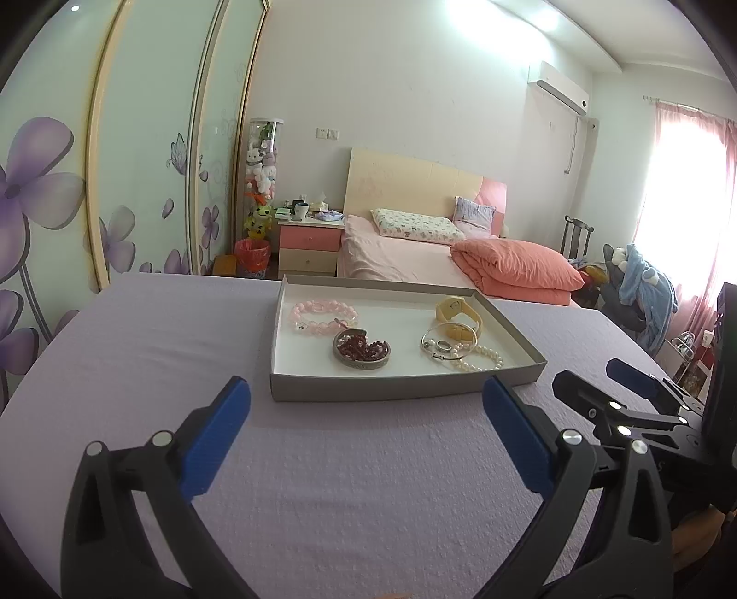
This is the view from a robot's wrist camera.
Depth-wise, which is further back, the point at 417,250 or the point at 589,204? the point at 589,204
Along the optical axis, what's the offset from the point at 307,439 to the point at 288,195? 6.1 ft
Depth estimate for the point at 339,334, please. 1.1 ft
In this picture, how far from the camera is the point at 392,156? 6.6 ft
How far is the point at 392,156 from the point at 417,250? 2.9 ft
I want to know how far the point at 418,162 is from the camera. 6.8 ft
